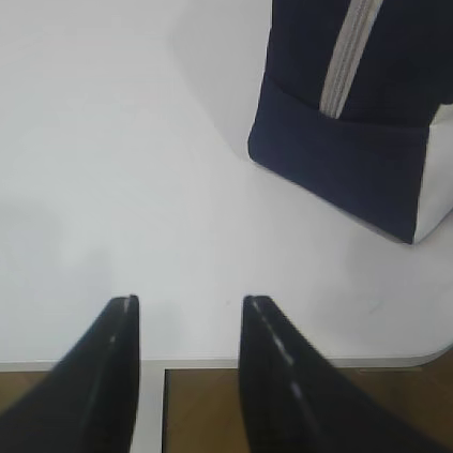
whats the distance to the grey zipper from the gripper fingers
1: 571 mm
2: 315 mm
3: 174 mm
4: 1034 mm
3
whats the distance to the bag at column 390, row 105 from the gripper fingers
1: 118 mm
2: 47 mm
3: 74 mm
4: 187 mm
4
